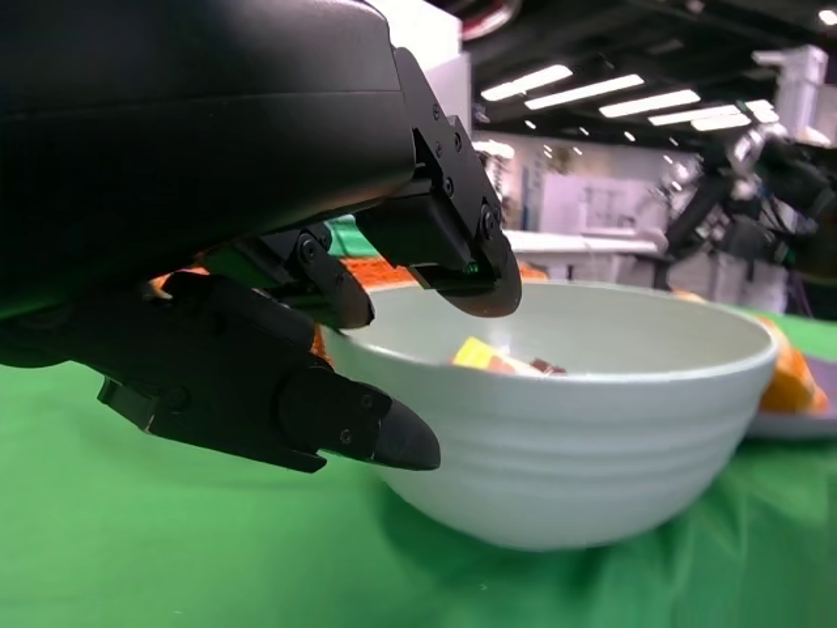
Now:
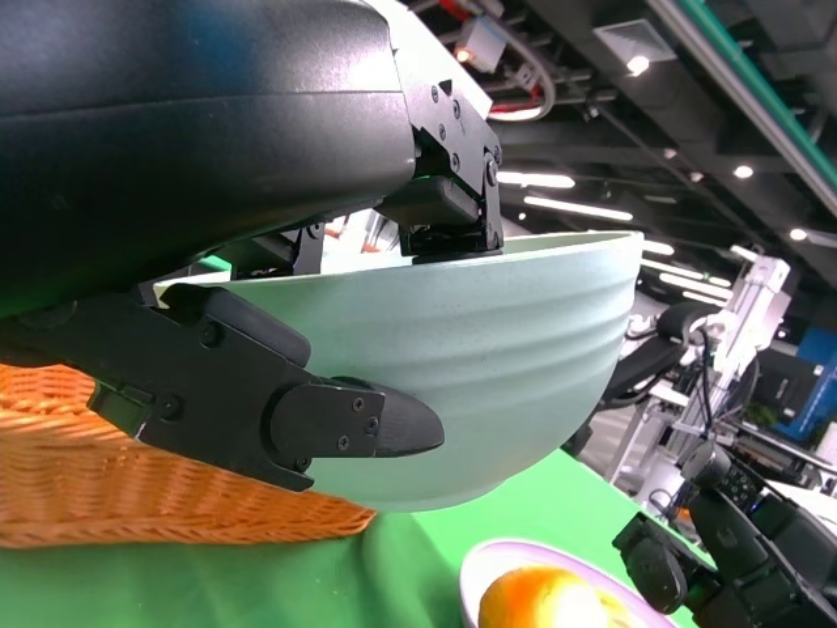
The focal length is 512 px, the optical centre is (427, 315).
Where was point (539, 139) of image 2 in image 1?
[519, 40]
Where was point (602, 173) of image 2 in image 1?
[594, 46]
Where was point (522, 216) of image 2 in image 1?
[529, 123]
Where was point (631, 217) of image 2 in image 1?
[641, 80]
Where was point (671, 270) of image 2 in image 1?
[701, 114]
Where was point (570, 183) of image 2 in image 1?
[568, 72]
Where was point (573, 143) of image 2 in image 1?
[554, 28]
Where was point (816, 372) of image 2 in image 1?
out of view
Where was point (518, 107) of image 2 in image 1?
[486, 15]
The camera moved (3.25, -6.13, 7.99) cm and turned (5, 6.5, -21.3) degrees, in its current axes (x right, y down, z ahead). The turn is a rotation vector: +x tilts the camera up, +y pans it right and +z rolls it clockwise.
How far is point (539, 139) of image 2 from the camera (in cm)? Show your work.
Match in image 1: (519, 40)
Lens distortion: small
Corrected for the turn = (519, 40) rotated by (-5, -6.5, 21.3) degrees = (538, 138)
Disparity in x = 538 - 539 = -1 px, too small to triangulate
Estimated depth ~ 582.8 cm
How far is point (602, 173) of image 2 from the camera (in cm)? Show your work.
Match in image 1: (594, 46)
Lens distortion: small
Corrected for the turn = (594, 46) rotated by (-5, -6.5, 21.3) degrees = (600, 171)
Disparity in x = 600 - 602 = -2 px, too small to triangulate
Estimated depth ~ 606.9 cm
